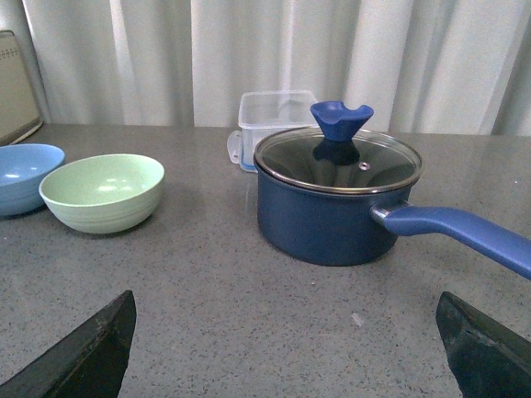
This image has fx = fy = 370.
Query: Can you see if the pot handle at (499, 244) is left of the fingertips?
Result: No.
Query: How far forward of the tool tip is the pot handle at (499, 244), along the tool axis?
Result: The pot handle at (499, 244): 12.4 cm.
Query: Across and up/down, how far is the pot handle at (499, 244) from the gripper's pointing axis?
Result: It's 15.7 cm to the right and 6.5 cm down.
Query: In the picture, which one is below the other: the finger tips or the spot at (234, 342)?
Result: The spot at (234, 342) appears below the finger tips in the picture.
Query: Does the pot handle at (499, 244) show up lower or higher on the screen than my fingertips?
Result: The pot handle at (499, 244) is higher in the picture.
